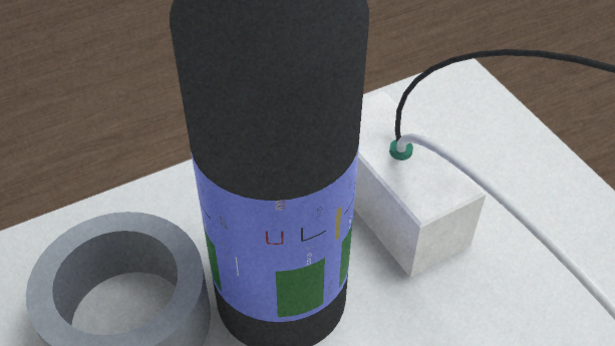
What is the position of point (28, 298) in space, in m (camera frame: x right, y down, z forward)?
(-0.168, 0.076, 0.442)

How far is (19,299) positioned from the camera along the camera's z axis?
49.7 centimetres

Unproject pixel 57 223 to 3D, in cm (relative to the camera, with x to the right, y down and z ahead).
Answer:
(-18.4, 3.7, 54.0)

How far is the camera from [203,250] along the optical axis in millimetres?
525

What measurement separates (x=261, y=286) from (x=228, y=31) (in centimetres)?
17.0

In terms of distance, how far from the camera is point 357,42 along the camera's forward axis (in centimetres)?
31.1

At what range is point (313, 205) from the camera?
1.198ft

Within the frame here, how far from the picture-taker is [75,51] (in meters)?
2.080

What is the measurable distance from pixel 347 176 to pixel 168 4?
1973 millimetres

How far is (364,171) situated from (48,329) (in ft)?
0.740

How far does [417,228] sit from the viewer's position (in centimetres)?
46.8

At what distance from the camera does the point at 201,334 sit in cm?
46.5

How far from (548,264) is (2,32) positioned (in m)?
1.985

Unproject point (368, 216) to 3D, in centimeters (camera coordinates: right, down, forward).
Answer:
(4.4, 3.1, 52.9)

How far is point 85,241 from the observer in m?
0.470

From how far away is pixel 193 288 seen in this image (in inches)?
17.60

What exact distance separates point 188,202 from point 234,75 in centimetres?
27.0
